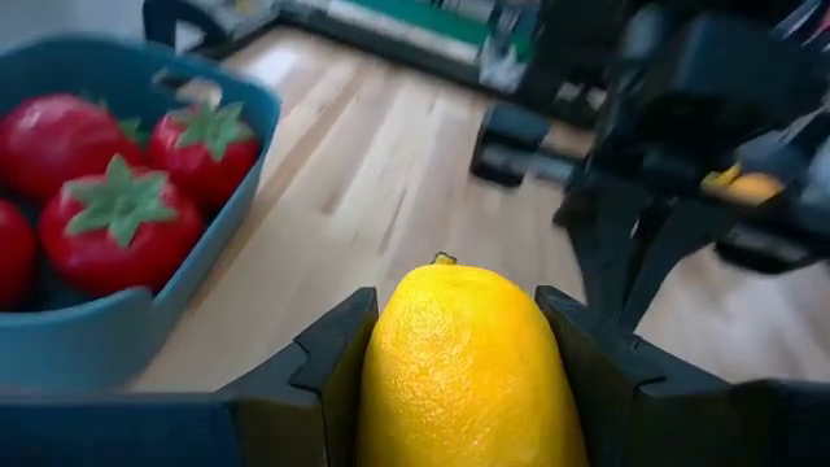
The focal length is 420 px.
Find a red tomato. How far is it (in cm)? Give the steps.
Pixel: (202, 147)
Edges: (170, 113), (244, 176)
Size in the image = sqrt((244 - 170)^2 + (176 - 113)^2) = 97 px
True size ≈ 6.2 cm
Depth = focal length * true size / size in the image = 420 * 6.2 / 97 = 26.8 cm
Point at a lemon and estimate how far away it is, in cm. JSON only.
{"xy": [468, 401], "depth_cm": 7.1}
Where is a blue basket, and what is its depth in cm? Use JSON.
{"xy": [82, 344], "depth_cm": 15.4}
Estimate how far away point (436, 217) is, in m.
0.36
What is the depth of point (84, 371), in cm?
16.9
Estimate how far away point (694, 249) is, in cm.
19.6
